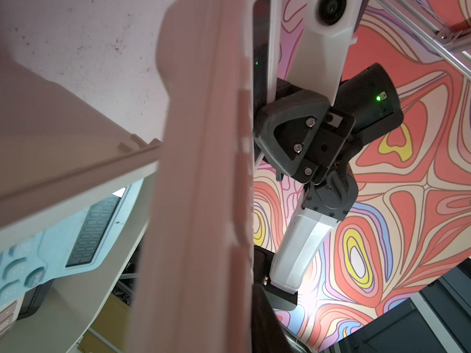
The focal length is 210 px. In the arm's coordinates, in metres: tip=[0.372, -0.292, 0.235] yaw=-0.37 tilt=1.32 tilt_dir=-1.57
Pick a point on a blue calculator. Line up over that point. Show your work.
Blue calculator: at (70, 249)
Going straight down, the gripper lands at: (22, 141)
Offset right in the picture ≈ -0.071 m (measured parallel to the ground, though from here the point appears right of the landing spot)
Offset up in the picture ≈ -0.063 m
Picture right, in the arm's axes = (cos(yaw), sin(yaw)) = (cos(-0.37), sin(-0.37)) = (0.932, -0.362)
Picture up, in the arm's axes = (-sin(yaw), cos(yaw)) = (0.362, 0.932)
Move = offset right × picture right + offset up × picture up = -0.071 × (0.932, -0.362) + (-0.063) × (0.362, 0.932) = (-0.089, -0.033) m
New position = tip + move = (0.372, -0.292) + (-0.089, -0.033) = (0.283, -0.325) m
Length of the move = √((-0.089)² + (-0.033)²) = 0.095 m
Lined up before moving (within 0.02 m)? 0.095 ≥ 0.02, so no
